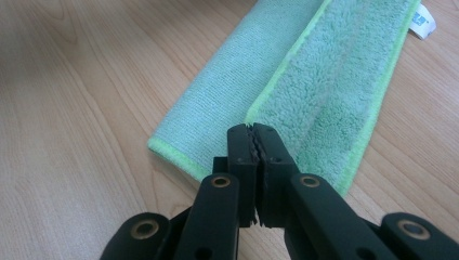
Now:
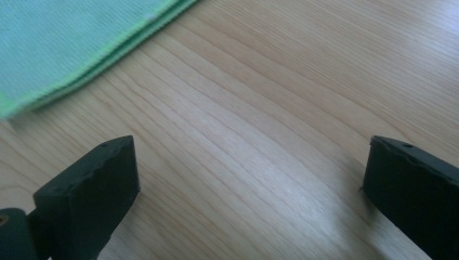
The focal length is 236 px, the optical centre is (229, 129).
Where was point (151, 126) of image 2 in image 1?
hidden
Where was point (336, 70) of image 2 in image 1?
[444, 162]
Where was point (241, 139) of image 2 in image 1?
[360, 206]
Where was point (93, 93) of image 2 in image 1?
hidden
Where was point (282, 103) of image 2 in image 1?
[394, 182]
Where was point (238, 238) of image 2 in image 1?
out of view
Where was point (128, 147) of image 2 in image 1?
on the gripper
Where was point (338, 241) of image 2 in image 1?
out of view
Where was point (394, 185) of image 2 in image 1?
on the gripper
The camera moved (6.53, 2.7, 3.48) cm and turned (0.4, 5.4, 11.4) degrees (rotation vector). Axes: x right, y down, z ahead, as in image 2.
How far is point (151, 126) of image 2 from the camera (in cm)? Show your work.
Match in image 1: hidden, so can't triangulate
Depth ≈ 11.4 cm
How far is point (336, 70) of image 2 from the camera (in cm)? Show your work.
Match in image 1: (444, 162)
Lens distortion: small
With the camera's turn undone = (444, 162) rotated by (-0.4, -5.4, -11.4) degrees = (409, 123)
Shift in x = 409 - 336 = 73 px
Pixels from centre = 409 - 229 = 180 px
Depth = (focal length * move right - pixels from centre * move ahead) / shift = (236 * 6.53 - 180 * 3.48) / 73 = (1541.08 - 626.4) / 73 = 914.68 / 73 = 12.5 cm
